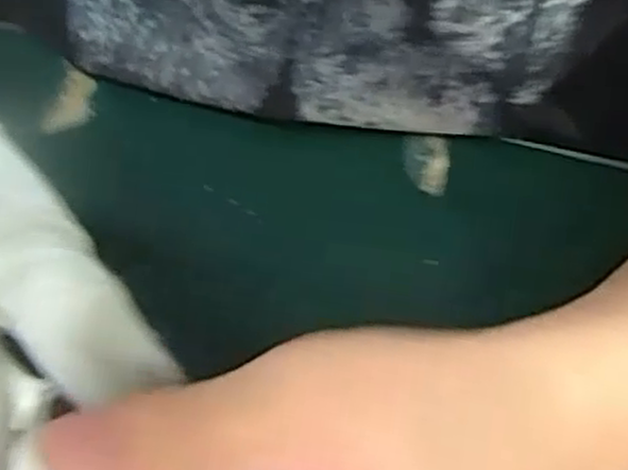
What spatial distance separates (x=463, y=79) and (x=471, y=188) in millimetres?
43

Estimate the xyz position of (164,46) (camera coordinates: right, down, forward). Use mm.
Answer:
(-59, -75, 311)

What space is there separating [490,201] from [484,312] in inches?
1.76

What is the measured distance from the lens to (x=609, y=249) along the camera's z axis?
326 millimetres

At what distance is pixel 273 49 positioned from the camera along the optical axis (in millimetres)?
297

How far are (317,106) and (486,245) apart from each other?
0.082 metres

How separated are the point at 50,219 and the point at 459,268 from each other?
0.175 meters

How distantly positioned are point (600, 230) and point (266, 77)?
5.36 inches

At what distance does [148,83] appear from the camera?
0.319 meters

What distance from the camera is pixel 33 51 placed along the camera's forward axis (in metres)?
0.337

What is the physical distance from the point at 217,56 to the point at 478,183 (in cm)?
11.3

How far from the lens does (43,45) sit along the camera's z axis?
13.27 inches

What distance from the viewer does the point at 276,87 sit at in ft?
1.014

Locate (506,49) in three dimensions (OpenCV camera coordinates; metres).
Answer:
(0.059, -0.060, 0.270)

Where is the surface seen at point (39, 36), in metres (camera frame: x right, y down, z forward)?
(-0.120, -0.087, 0.336)

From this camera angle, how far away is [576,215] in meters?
0.331

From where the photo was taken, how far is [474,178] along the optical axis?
33.5 centimetres

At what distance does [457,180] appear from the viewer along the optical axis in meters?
0.333
